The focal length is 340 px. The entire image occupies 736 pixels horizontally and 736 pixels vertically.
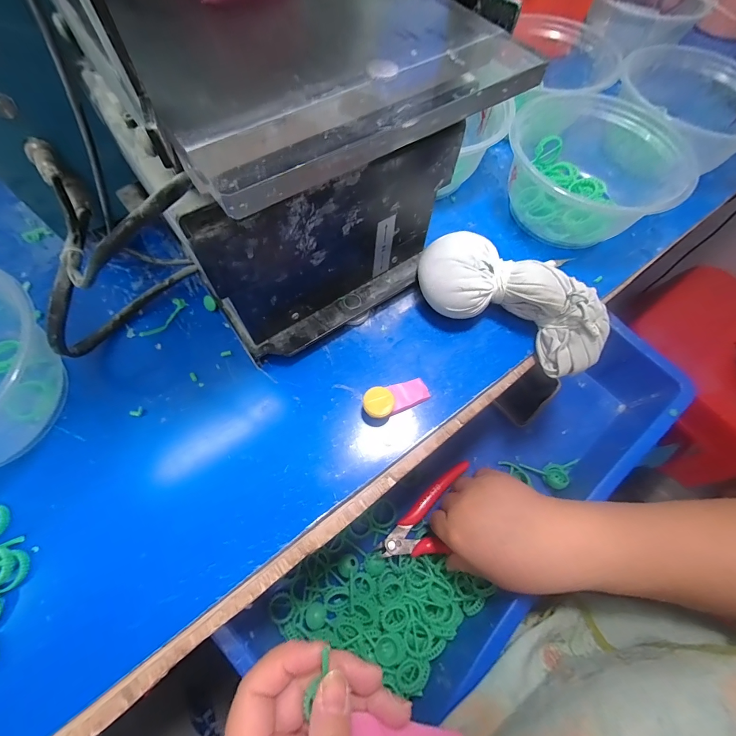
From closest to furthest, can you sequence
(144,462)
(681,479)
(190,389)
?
1. (144,462)
2. (190,389)
3. (681,479)

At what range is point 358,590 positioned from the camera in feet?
0.99

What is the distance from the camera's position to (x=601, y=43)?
326 mm

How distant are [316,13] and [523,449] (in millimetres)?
374

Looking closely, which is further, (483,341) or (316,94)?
(483,341)

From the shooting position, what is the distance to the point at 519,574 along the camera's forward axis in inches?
9.25

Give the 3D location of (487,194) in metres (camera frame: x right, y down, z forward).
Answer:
(0.111, -0.161, 0.317)

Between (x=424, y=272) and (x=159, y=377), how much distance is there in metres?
0.20

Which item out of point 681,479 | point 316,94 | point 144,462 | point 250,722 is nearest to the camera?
point 316,94

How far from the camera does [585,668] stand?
0.671 ft

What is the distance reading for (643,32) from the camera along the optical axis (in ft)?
1.23

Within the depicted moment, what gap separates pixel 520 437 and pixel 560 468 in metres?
0.05

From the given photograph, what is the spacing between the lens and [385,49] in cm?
12.9

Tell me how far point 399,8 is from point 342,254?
10.9 centimetres

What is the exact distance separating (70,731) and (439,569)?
0.831ft

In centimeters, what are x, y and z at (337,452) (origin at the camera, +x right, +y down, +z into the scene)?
(-1.9, 5.4, 21.8)

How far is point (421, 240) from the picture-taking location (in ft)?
0.84

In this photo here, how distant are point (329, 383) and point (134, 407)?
128mm

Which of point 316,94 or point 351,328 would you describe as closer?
point 316,94

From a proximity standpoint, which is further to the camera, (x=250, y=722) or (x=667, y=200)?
(x=667, y=200)

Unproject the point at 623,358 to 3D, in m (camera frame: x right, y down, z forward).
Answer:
(0.262, -0.010, 0.350)

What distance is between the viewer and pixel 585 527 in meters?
0.24

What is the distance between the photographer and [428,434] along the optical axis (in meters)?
0.22
